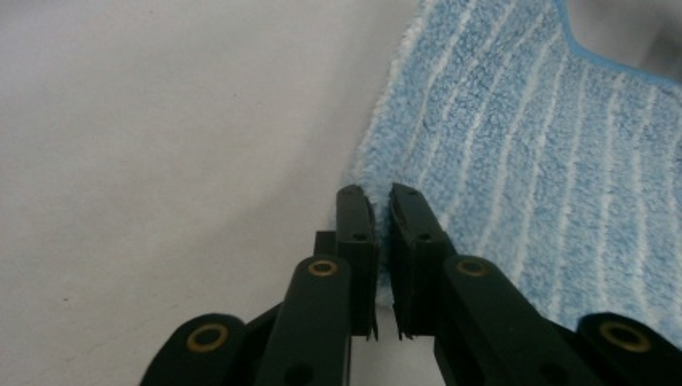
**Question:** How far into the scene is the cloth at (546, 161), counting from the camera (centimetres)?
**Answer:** approx. 13.5 centimetres

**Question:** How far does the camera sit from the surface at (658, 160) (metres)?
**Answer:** approx. 0.146 metres

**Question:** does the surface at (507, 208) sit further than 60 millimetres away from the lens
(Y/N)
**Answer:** Y

